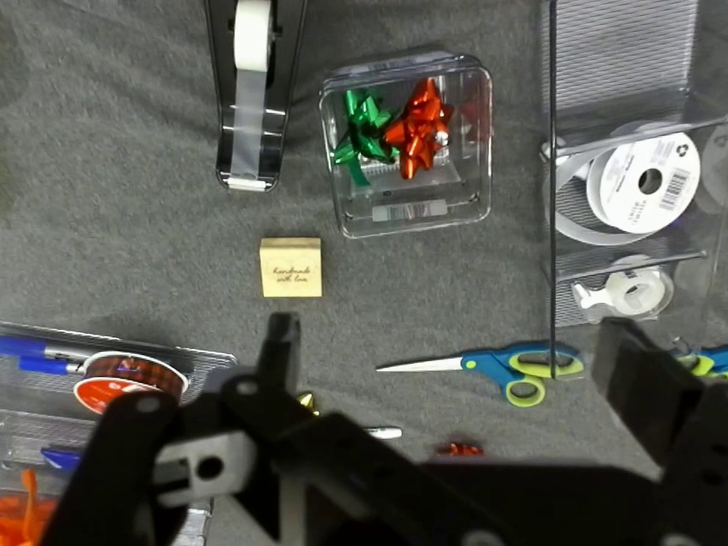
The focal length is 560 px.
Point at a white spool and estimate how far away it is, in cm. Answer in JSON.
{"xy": [629, 189], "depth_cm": 42.7}
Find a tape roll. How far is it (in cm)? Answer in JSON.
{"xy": [621, 285], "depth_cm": 50.0}
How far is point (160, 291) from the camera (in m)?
0.52
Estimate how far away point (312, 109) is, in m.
0.42
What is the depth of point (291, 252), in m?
0.47
